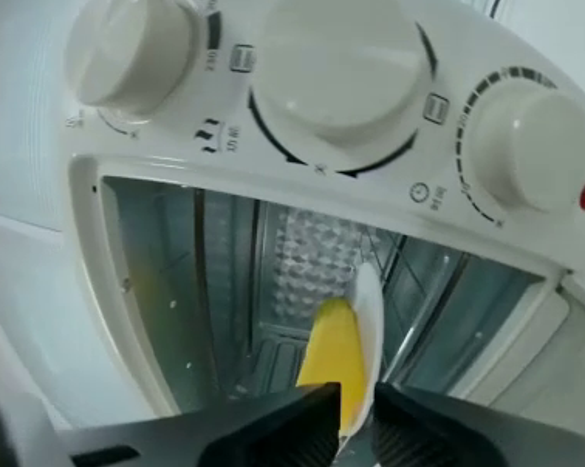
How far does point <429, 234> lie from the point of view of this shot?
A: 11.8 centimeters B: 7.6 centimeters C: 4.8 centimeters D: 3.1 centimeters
B

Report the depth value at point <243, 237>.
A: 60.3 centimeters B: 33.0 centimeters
B

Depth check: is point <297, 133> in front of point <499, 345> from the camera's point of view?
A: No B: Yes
B

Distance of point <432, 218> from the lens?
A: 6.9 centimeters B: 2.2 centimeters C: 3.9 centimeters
A

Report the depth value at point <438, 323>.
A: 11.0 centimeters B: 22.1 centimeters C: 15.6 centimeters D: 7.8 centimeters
C

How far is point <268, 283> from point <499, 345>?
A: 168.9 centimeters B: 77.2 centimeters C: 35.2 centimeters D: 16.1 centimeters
C

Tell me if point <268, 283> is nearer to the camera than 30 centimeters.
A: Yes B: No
B

